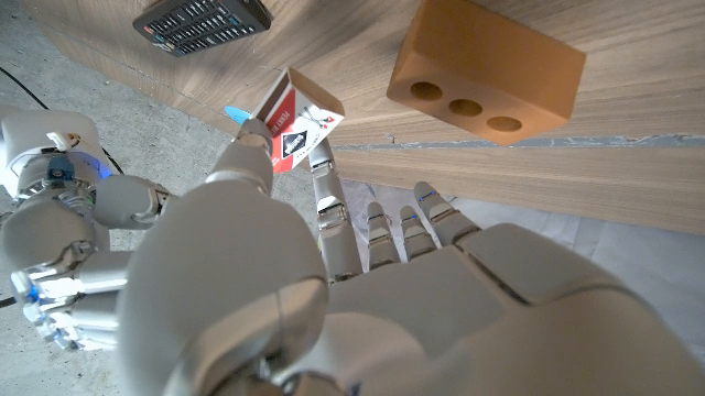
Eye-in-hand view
(1) In the actual world, the block seen at (486, 69) is how far from pixel (155, 134)?
[A] 50.8cm [B] 84.7cm
Solution: B
(2) Let me know the depth of pixel (549, 68).
[A] 8.9cm [B] 13.8cm
Solution: B
(3) Pixel (110, 152) or the block seen at (486, 69), farther from camera?
[A] pixel (110, 152) [B] the block seen at (486, 69)
Solution: A
(4) Taking pixel (528, 39) as the reference, how far behind it is pixel (155, 134) in depth?
[A] 56.2cm [B] 33.2cm [C] 19.6cm [D] 11.6cm
Solution: A
(5) what is the distance from camera to pixel (57, 85) minus the distance to pixel (384, 163)
[A] 4.1cm [B] 7.8cm
Solution: B
